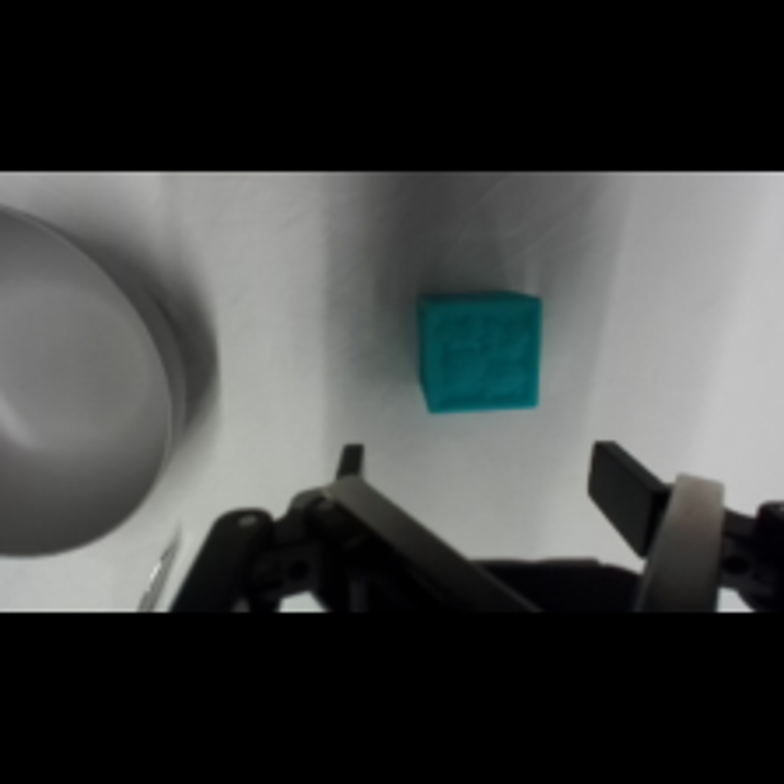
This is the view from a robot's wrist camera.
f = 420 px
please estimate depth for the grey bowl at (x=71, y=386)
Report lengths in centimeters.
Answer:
Roughly 25.2cm from the viewpoint.
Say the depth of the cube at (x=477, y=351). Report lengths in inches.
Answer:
The camera is 7.9in from the cube at (x=477, y=351).
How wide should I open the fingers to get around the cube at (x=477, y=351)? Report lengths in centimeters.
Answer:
5.7cm
